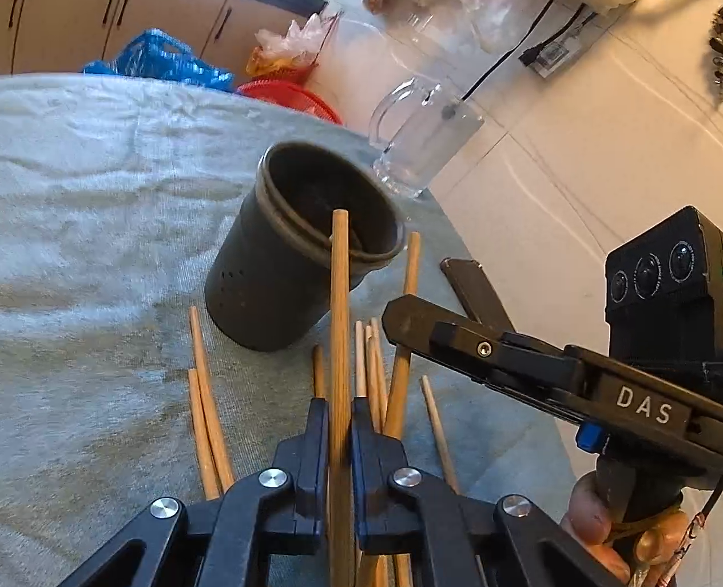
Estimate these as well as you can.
foreground pick, the surface at (289, 123) vs the surface at (414, 315): The surface at (414, 315).
point-to-point distance the surface at (115, 529)–the surface at (110, 291): 13.0 cm.
point-to-point distance the surface at (344, 281)–the surface at (475, 222): 54.3 cm.
the surface at (416, 72) camera distance: 68.9 cm.
the surface at (344, 281) distance to camera: 12.9 cm.
camera range to the surface at (110, 291): 16.5 cm.
the surface at (416, 72) / the surface at (414, 315) distance: 77.0 cm.
